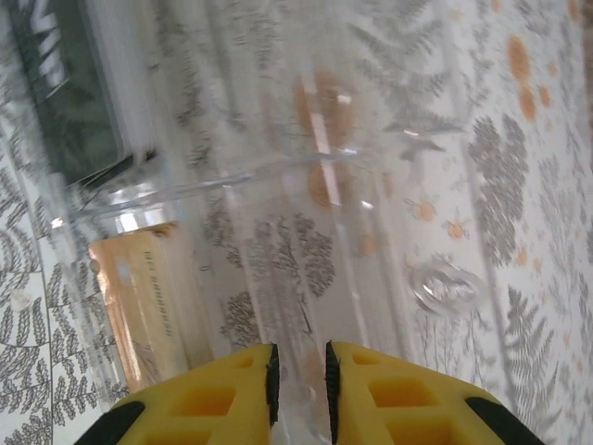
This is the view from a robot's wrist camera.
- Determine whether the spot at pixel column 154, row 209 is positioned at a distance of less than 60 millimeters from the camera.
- No.
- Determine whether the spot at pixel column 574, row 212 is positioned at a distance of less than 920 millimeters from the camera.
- Yes.
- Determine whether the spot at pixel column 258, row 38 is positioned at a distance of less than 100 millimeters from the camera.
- No.
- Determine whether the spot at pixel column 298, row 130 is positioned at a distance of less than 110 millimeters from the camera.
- No.
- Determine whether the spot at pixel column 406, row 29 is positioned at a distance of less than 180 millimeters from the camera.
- No.
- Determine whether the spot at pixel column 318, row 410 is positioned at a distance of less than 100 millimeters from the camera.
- No.
